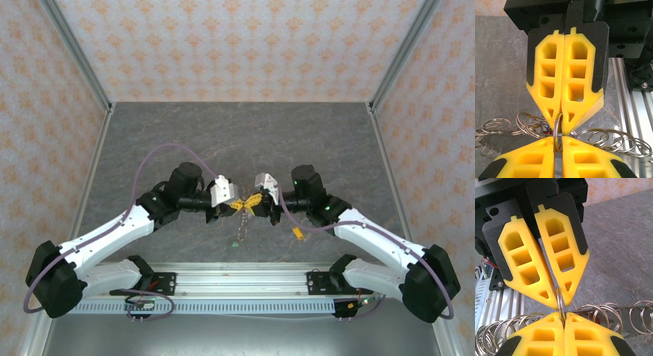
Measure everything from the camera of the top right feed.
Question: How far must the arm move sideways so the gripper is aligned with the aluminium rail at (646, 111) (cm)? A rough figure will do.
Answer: Right by 20 cm

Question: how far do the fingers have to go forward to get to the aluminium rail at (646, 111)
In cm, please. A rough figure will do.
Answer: 20 cm

